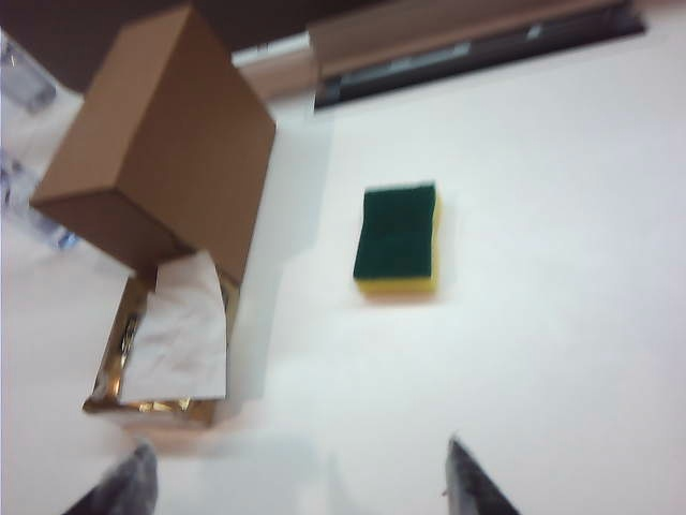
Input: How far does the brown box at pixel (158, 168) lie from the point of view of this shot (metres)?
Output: roughly 0.407m
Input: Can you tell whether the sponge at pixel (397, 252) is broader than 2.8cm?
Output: yes
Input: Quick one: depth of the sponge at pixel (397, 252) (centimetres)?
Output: roughly 42.8cm
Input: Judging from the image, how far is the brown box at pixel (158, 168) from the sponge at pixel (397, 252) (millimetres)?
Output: roughly 214mm
